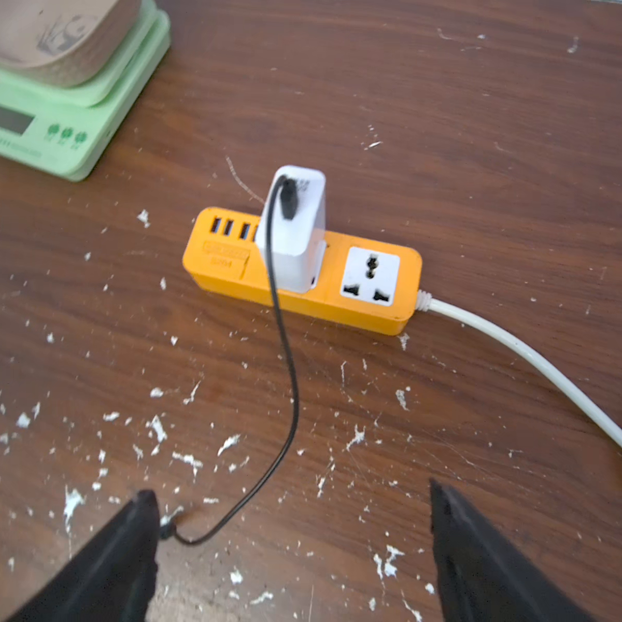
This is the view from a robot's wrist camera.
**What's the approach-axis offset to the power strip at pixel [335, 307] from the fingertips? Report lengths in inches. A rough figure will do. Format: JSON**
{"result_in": 6}

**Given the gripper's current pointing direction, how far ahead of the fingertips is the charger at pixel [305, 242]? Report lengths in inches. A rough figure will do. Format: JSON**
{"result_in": 5}

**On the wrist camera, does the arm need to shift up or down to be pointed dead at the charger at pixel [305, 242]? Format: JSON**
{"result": "up"}

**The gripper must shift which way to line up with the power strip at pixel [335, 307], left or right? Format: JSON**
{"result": "right"}

